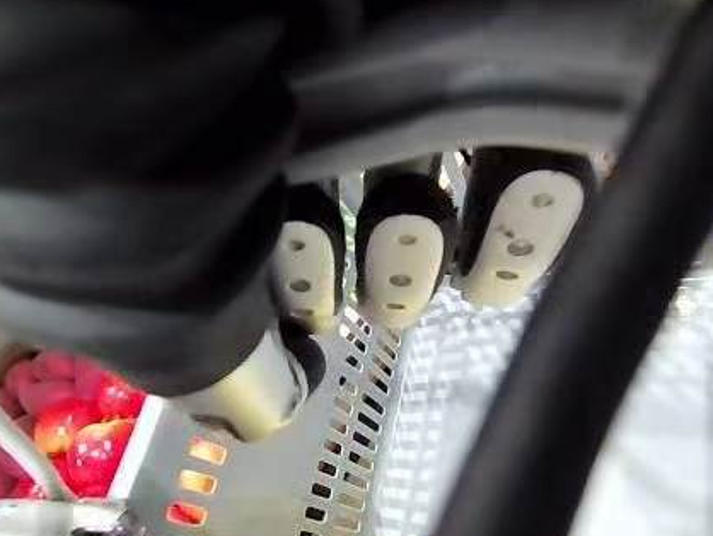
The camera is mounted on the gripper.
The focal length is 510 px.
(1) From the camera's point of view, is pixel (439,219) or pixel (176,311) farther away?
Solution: Pixel (439,219)
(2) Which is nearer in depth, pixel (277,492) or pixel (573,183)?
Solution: Pixel (573,183)
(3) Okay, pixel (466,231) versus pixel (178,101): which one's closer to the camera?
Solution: Pixel (178,101)
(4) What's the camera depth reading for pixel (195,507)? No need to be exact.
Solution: 0.22 meters
